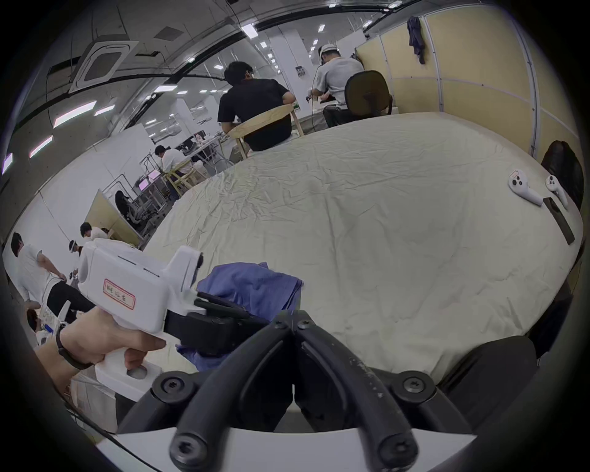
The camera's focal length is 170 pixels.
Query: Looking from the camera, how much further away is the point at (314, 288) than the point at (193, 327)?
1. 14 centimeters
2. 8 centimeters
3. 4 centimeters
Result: 1
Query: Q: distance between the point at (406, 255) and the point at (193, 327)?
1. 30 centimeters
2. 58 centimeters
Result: 1
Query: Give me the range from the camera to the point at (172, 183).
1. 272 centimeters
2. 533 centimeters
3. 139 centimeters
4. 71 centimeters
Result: 1
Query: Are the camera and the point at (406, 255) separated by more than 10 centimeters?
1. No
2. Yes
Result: 2
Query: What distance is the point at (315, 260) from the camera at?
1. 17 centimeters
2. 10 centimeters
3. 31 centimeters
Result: 3
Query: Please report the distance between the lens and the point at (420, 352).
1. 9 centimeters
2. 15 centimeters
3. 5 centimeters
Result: 2
